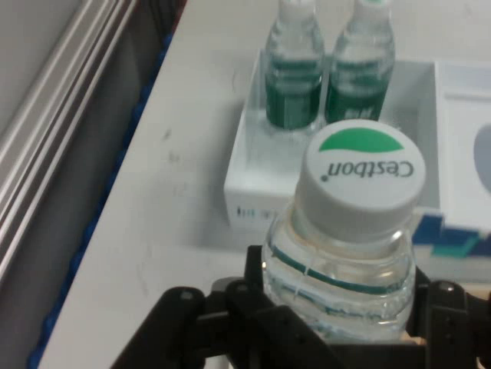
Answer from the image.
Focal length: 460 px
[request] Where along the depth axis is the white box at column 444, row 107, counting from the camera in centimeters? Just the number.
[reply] 47.5
